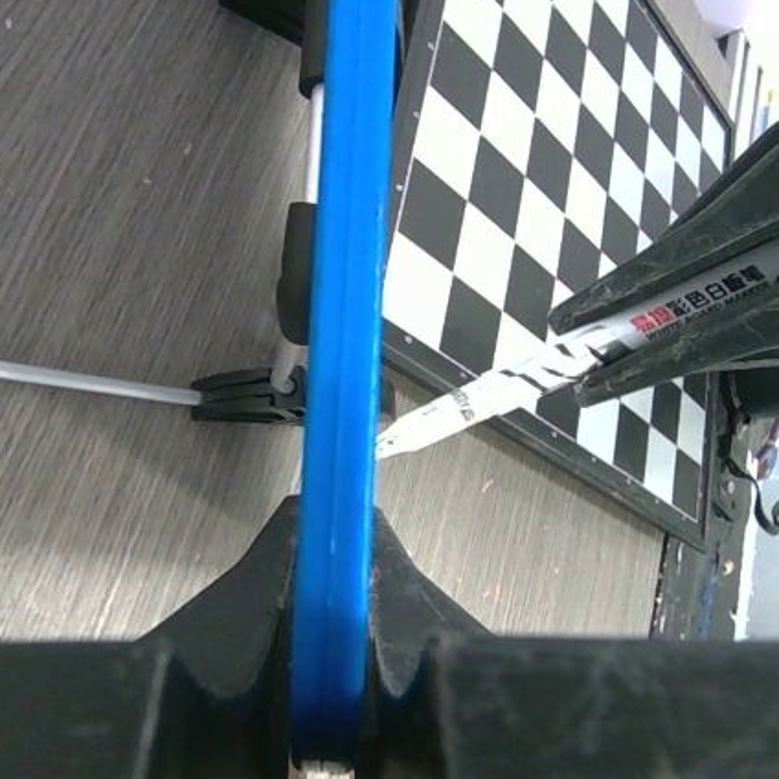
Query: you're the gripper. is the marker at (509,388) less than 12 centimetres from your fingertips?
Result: yes
